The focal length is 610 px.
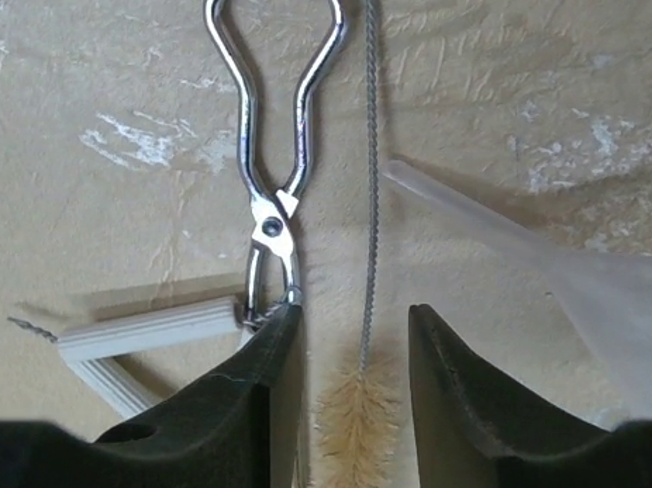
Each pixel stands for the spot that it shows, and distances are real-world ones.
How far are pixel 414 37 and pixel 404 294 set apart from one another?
7.2 cm

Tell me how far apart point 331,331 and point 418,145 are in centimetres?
6.3

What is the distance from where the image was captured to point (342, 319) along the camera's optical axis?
18.4 centimetres

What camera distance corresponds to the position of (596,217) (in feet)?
0.525

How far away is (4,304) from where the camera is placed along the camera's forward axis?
0.198 metres

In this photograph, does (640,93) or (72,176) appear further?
(72,176)

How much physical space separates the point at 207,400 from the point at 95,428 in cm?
15.0

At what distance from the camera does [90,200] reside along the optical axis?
0.583 ft

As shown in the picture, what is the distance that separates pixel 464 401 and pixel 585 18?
0.101 meters

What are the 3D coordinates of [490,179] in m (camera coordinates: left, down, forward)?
(-0.044, -0.017, 0.160)

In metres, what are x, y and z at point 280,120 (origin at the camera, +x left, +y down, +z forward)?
(0.011, -0.032, 0.160)

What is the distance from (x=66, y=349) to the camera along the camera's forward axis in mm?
195

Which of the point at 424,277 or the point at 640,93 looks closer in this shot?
the point at 640,93

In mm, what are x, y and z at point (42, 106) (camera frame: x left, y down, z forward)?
(75, -37, 167)

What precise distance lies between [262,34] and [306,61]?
1.2 centimetres

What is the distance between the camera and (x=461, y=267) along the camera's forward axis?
0.172 meters

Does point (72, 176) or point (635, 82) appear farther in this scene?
point (72, 176)

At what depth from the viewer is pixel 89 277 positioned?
0.622ft

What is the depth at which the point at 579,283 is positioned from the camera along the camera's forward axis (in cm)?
16.9

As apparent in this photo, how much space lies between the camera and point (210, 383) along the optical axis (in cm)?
9.7

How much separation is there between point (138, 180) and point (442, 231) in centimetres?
8.5
